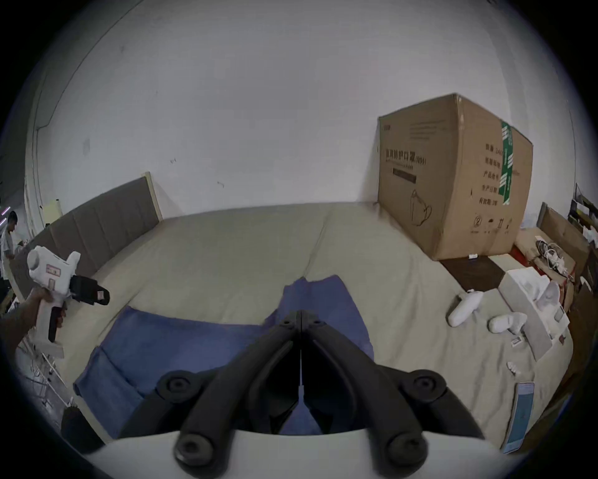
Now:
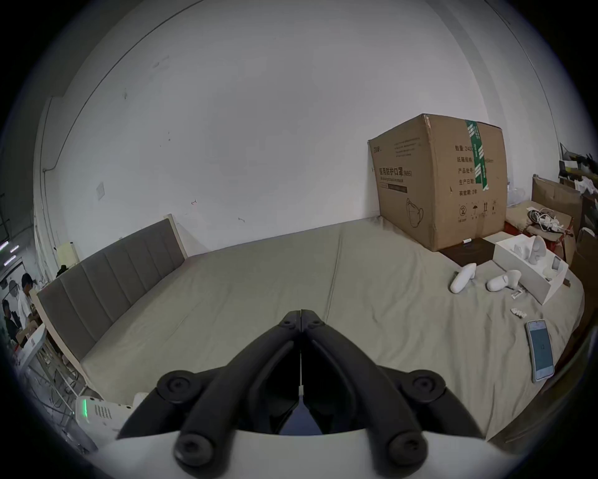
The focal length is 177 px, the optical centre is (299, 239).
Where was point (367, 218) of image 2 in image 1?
[362, 202]
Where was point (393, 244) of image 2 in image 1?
[387, 240]
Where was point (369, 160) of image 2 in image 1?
[376, 138]
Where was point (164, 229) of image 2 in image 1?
[139, 189]
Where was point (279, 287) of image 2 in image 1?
[240, 274]
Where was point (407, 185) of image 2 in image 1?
[417, 174]
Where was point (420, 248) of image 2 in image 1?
[418, 252]
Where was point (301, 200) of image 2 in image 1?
[290, 170]
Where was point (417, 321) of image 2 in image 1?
[399, 359]
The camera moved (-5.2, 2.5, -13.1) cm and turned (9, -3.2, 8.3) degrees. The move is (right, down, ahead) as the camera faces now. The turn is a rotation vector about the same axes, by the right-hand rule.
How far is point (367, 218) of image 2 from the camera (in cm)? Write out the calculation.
In image 1: (362, 202)
Lens distortion: small
With the camera's turn undone = (362, 202) rotated by (-9, 3.2, -8.3) degrees = (368, 220)
Parallax in y = 220 - 218 = 2 px, too small to triangulate
Estimated depth ≈ 110.7 cm
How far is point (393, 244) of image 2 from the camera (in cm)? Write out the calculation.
In image 1: (387, 240)
Lens distortion: too large to triangulate
Estimated depth ≈ 68.1 cm
